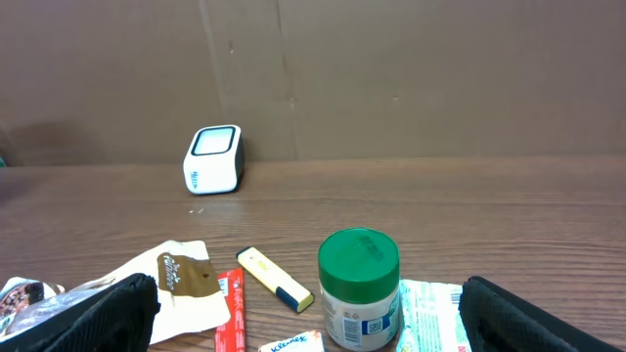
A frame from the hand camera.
Operator: Tell me how far into the scene point (x=275, y=129) sits, measured from the camera. Use a full sentence.
Robot: In this image, the depth of point (x=275, y=129) is roughly 0.641 m.
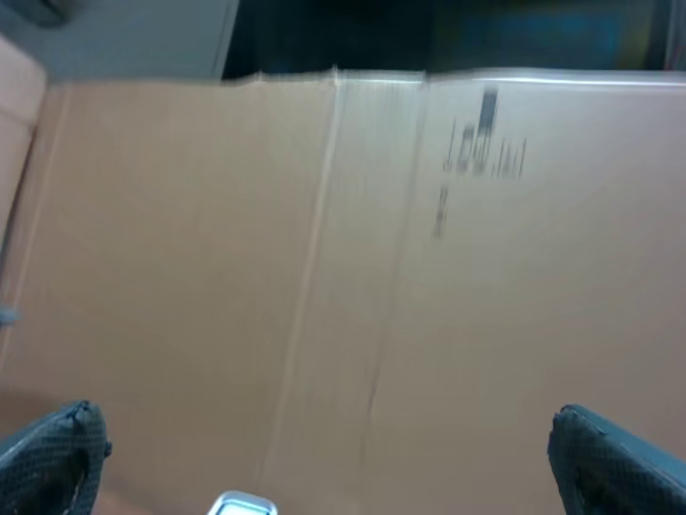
Operator: Tell me how far into the scene point (x=486, y=262) sits, measured from the camera. Use a full sentence.
Robot: In this image, the depth of point (x=486, y=262) is roughly 0.652 m.
